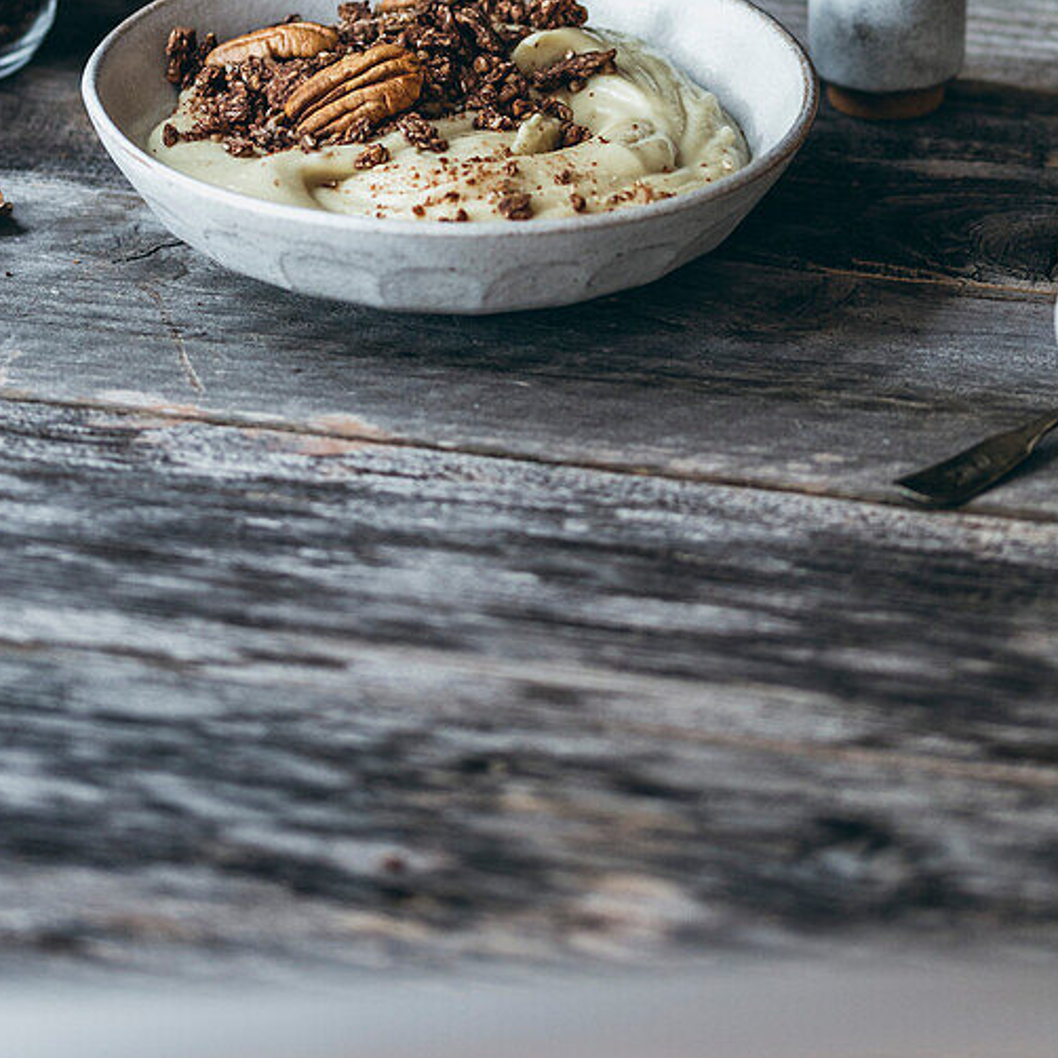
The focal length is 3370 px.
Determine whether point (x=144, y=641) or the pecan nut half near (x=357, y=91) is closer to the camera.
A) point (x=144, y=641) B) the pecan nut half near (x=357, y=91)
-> A
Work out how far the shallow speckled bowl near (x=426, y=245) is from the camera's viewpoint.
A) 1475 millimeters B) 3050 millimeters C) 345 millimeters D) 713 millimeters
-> D
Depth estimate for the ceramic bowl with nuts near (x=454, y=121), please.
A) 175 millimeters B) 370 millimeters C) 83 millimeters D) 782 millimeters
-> D
